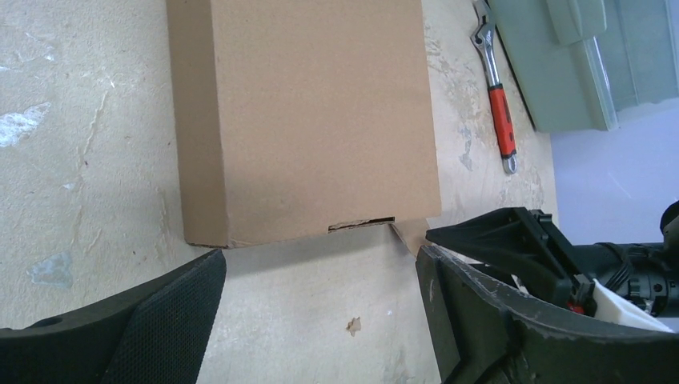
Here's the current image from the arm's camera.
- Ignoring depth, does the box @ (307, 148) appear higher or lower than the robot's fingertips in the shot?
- higher
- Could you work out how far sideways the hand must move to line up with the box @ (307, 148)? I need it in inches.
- left: 0.5 in
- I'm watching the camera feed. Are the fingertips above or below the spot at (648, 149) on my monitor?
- below
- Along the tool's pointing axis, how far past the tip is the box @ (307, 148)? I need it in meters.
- 0.073 m
